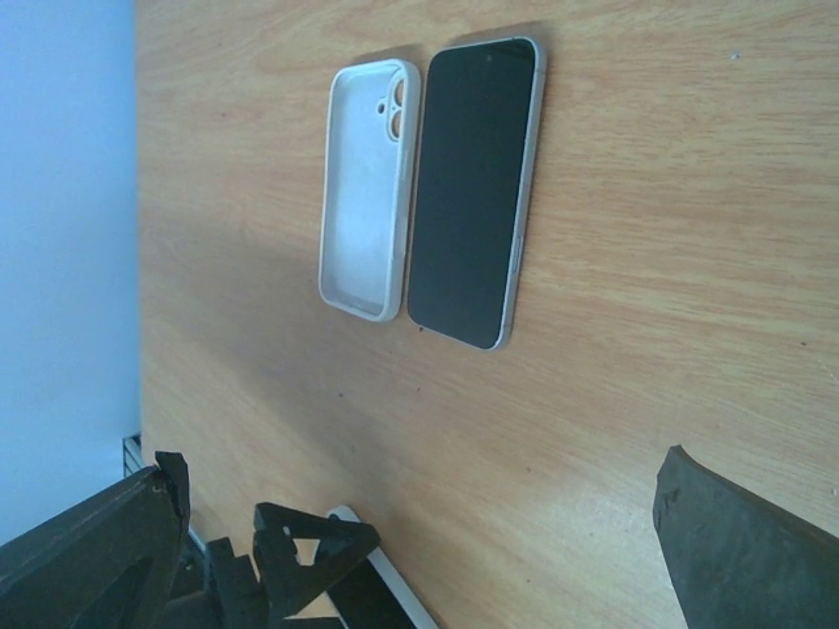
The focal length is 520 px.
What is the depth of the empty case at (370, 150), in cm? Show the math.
Real span ≈ 15.4 cm
Edge pixels: (359, 316), (377, 61)
Apparent span = √((377 - 359)² + (316 - 61)²) = 256 px
Distance = focal length · real span / apparent span = 520 · 15.4 / 256 = 31.3 cm
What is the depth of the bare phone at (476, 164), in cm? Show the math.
Real span ≈ 14.5 cm
Edge pixels: (457, 338), (490, 41)
Apparent span = √((490 - 457)² + (338 - 41)²) = 299 px
Distance = focal length · real span / apparent span = 520 · 14.5 / 299 = 25.2 cm
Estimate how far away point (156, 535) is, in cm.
8.4
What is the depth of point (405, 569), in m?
0.332
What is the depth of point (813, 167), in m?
0.165
